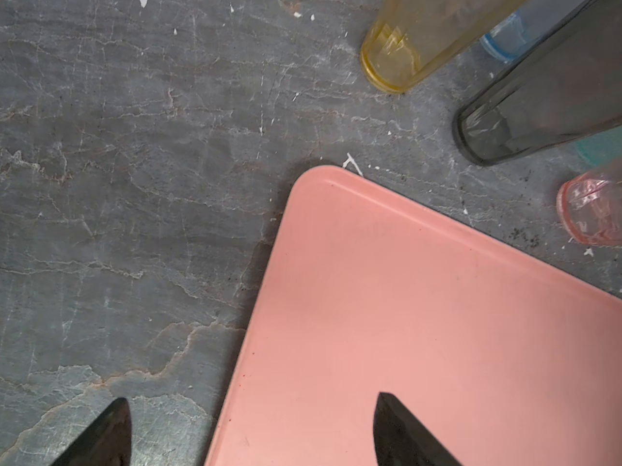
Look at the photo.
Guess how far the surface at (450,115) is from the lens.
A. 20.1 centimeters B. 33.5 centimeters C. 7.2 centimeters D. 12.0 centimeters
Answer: B
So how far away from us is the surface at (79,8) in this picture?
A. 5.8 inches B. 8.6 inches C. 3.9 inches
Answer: B
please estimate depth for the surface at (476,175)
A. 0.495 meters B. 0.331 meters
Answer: B
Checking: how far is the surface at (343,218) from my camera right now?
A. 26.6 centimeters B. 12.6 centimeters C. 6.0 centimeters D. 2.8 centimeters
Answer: A
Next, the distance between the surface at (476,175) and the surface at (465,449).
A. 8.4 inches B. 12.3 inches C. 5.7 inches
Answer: A
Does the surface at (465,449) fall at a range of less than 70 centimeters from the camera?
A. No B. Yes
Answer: B
